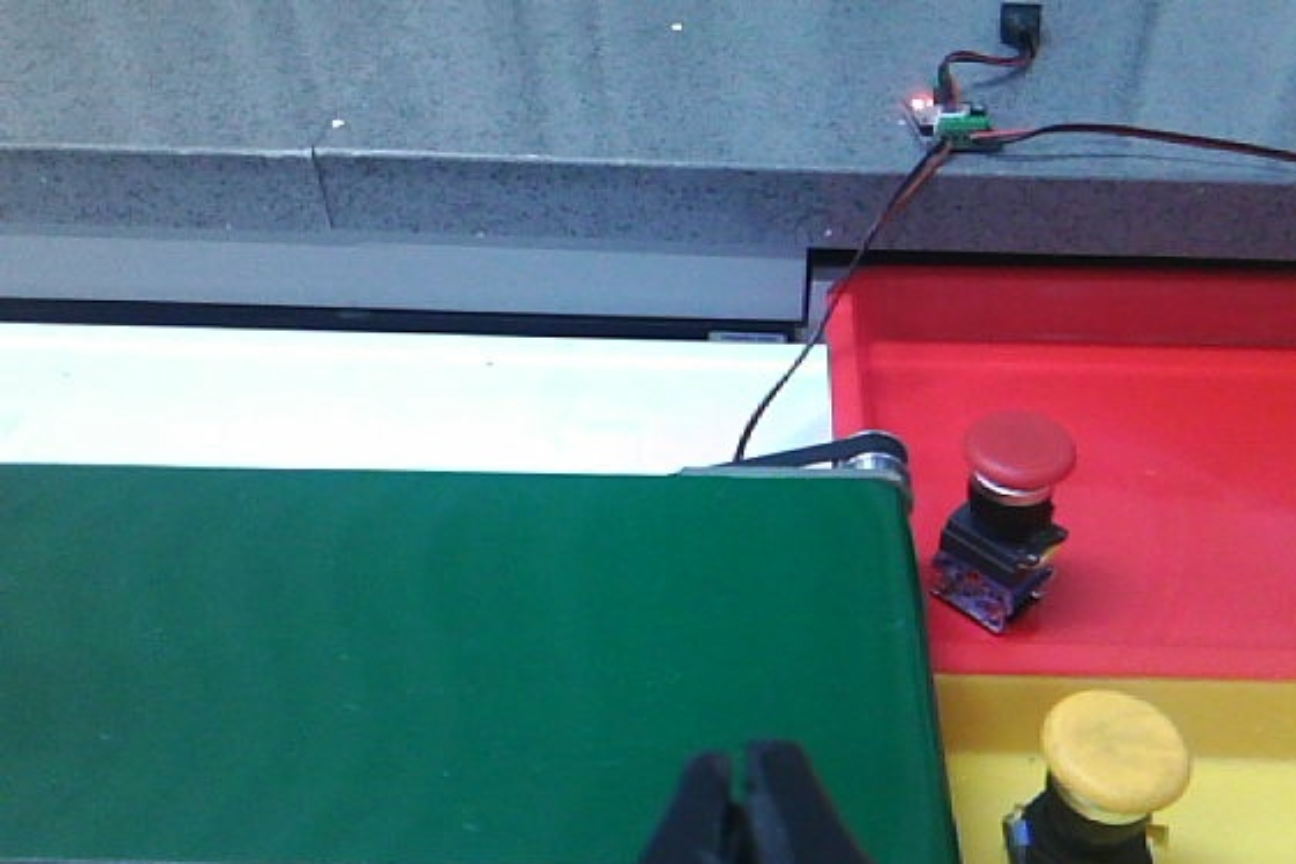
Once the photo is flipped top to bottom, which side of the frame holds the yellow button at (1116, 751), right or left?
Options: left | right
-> right
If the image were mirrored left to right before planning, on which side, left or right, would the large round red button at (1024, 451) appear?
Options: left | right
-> left
